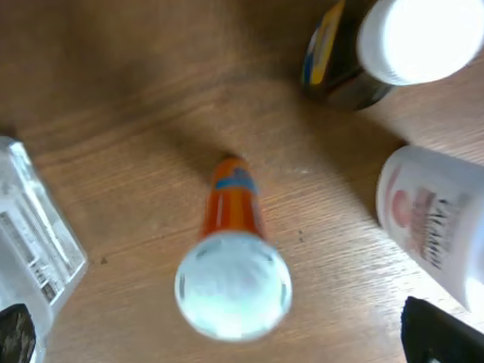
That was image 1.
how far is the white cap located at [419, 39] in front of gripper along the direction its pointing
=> About 4.2 centimeters.
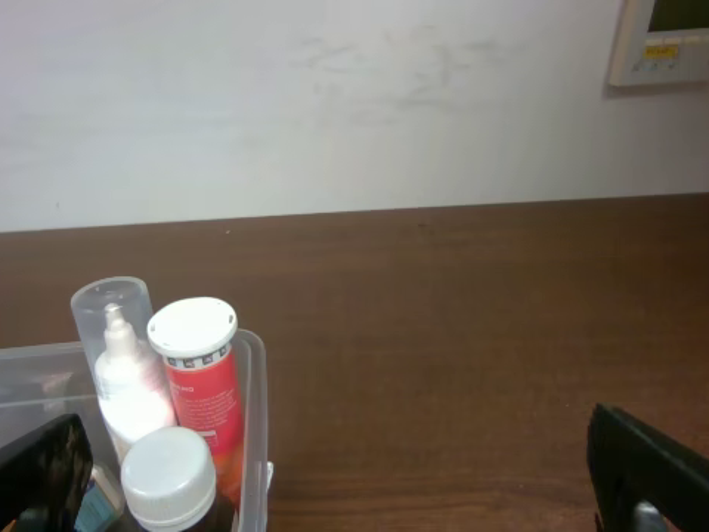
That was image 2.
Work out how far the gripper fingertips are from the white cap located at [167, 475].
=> About 8.7 centimeters.
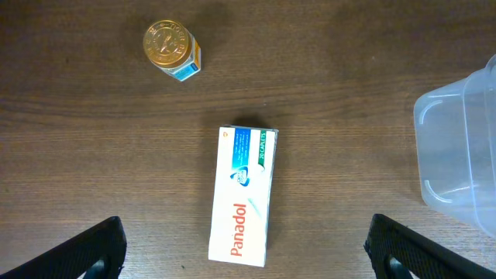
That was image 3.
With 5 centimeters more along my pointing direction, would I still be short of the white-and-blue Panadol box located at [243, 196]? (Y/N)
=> Y.
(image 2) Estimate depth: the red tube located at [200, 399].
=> About 18.8 centimeters.
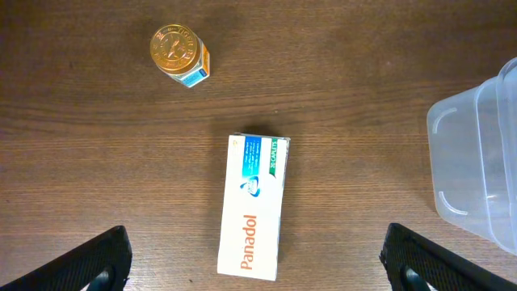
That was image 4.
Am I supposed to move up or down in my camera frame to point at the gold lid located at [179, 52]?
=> Up.
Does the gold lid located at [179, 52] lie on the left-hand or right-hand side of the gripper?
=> Left.
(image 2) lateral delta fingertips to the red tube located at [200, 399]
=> 4.7 centimeters left.
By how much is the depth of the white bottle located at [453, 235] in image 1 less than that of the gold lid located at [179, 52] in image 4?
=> 6.1 centimeters.
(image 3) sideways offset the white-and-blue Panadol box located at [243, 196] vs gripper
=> 0.4 centimeters left.
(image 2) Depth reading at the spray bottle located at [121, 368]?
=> About 19.7 centimeters.
